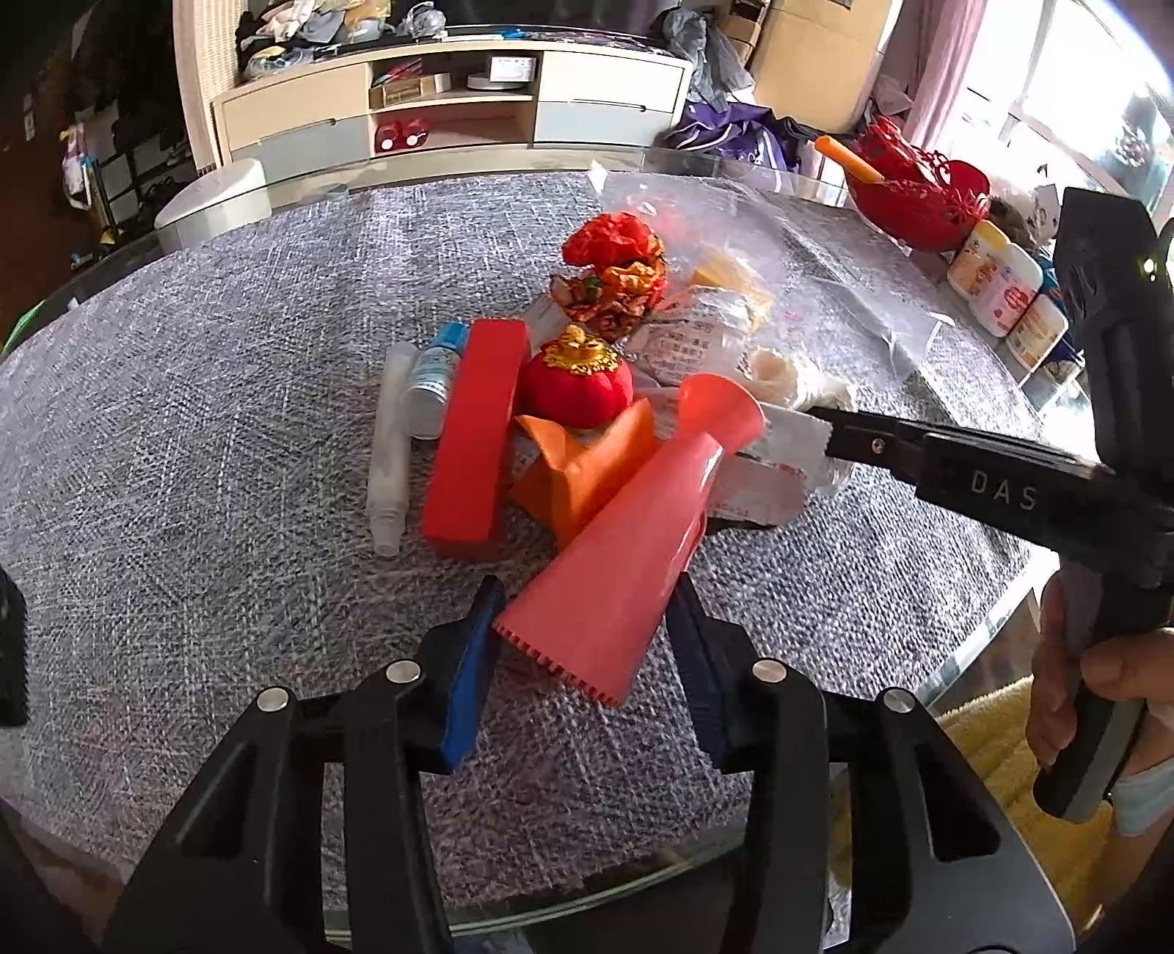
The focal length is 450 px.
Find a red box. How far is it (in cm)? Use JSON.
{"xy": [475, 455], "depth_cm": 12.4}
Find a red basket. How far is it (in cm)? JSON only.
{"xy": [927, 216], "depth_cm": 33.7}
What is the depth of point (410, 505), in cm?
13.6
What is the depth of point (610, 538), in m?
0.10
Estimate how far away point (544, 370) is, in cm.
13.6
